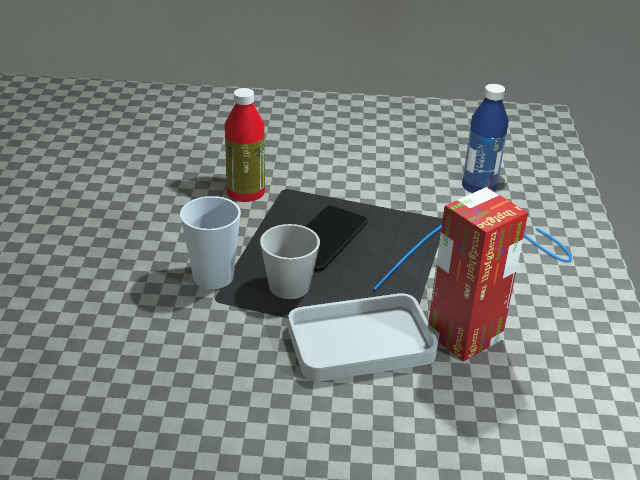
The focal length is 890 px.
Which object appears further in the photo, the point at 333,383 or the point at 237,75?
the point at 237,75

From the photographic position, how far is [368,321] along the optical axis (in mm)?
1180

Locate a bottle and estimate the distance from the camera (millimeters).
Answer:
(245, 149), 1352 millimeters

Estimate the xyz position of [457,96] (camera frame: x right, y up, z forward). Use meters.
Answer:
(0.527, 0.549, 3.394)

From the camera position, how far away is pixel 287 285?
1197 mm

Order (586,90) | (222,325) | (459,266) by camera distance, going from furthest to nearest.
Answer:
(586,90) → (222,325) → (459,266)

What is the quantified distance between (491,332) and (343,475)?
0.944ft

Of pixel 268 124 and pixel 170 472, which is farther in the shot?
pixel 268 124

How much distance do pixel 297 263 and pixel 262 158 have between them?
0.272 m

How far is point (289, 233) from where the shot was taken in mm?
1229

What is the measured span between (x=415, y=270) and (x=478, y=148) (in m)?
0.252

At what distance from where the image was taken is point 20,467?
0.970 meters

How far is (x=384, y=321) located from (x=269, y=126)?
561 mm

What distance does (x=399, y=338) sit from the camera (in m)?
1.155

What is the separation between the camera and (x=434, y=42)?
3802 millimetres

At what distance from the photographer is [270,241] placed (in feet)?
4.001

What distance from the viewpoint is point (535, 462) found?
0.999m

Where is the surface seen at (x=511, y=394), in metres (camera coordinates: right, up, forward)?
(0.234, -0.189, 1.084)

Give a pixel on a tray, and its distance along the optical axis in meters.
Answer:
(361,337), 1.154 meters
